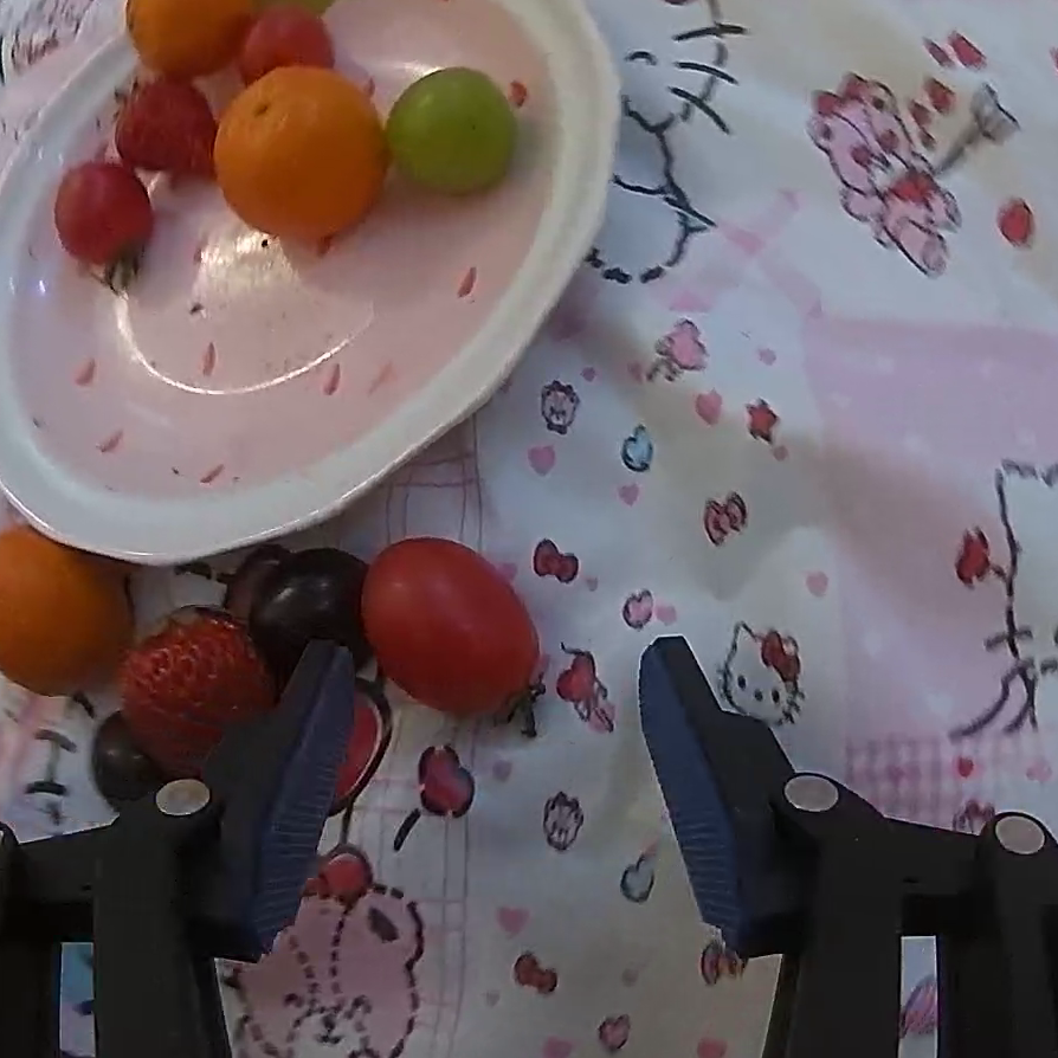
A shout from the camera bounces off each object. Which of the red fruit seen at (168, 126) or the red tomato seen at (451, 633) sends its echo back slower? the red fruit
For the red fruit seen at (168, 126) to come late in a sideways sweep across the picture, which side should the sweep start on, right or left? right
Compared with the spot now at the image centre, does the red fruit seen at (168, 126) slip out of the picture later or earlier when the camera turns left? later
If you kept only the pixel columns with index below width / 2, would the strawberry seen at (194, 676) still be visible? yes
Taking error as where the robot ended minus where it should be, in image x increasing rightward: if it should be at the red tomato seen at (451, 633) but ended at the strawberry seen at (194, 676), is the error positive or negative? negative
Scanning the photo from its right edge to its left, does the centre come before or after the plate seen at (207, 408)? before
